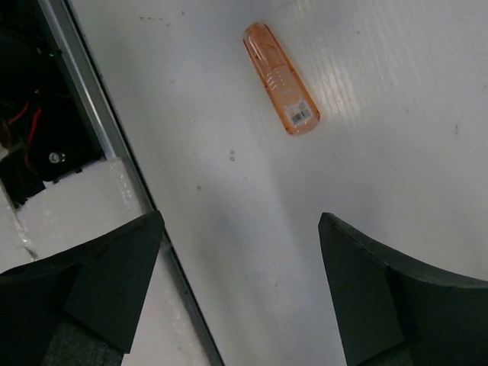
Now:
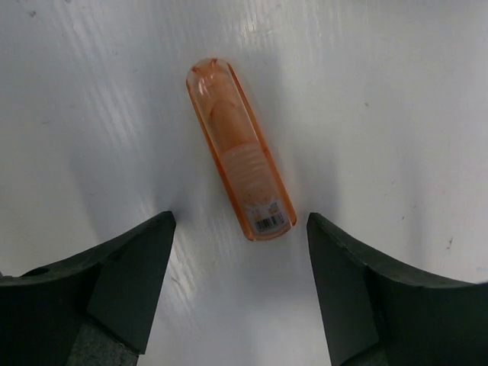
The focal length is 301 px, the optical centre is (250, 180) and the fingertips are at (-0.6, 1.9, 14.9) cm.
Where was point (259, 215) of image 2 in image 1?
[293, 112]
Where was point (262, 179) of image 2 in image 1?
[292, 87]
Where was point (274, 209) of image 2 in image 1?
[302, 106]
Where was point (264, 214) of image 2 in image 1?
[296, 110]
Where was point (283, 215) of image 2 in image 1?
[309, 110]
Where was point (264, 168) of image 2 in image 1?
[292, 80]
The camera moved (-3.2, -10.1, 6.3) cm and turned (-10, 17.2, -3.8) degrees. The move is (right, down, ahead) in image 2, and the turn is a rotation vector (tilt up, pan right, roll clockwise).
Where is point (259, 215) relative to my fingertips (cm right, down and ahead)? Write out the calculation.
Match in image 1: (293, 112)
Lens distortion: small
With the camera's turn undone = (293, 112) rotated by (10, -17.2, 3.8) degrees = (208, 54)
Shift in y = 54 - 215 = -161 px
Pixels from centre = 54 - 180 = -126 px
Depth = (focal length · move down - pixels from centre · move ahead) / shift = (301 · (-10.1) - (-126) · 6.3) / (-161) = (-3040.1 - (-793.8)) / (-161) = -2246.3 / (-161) = 14.0 cm
Right of the camera = (x - centre x) · depth / focal length = (259 - 250) · 14.0 / 301 = 0.4 cm
Down from the camera = (y - centre y) · depth / focal length = (215 - 180) · 14.0 / 301 = 1.6 cm
From the fingertips = (right, down, depth) - fingertips = (0.4, 1.6, 14.0) - (-0.6, 1.9, 14.9) = (1.0, -0.3, -0.9) cm
Between the fingers? yes
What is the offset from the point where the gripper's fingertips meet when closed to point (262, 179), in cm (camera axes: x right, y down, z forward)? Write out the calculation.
Match in image 1: (292, 87)
Lens distortion: small
With the camera's turn undone = (292, 87) rotated by (10, -17.2, 3.8) degrees = (209, 25)
Shift in y = 25 - 179 = -154 px
Pixels from centre = 25 - 180 = -155 px
Depth = (focal length · move down - pixels from centre · move ahead) / shift = (301 · (-10.1) - (-155) · 6.3) / (-154) = (-3040.1 - (-976.5)) / (-154) = -2063.6 / (-154) = 13.4 cm
Right of the camera = (x - centre x) · depth / focal length = (262 - 250) · 13.4 / 301 = 0.5 cm
Down from the camera = (y - centre y) · depth / focal length = (179 - 180) · 13.4 / 301 = 0.0 cm
From the fingertips = (right, down, depth) - fingertips = (0.5, 0.0, 13.4) - (-0.6, 1.9, 14.9) = (1.1, -1.9, -1.5) cm
Between the fingers? no
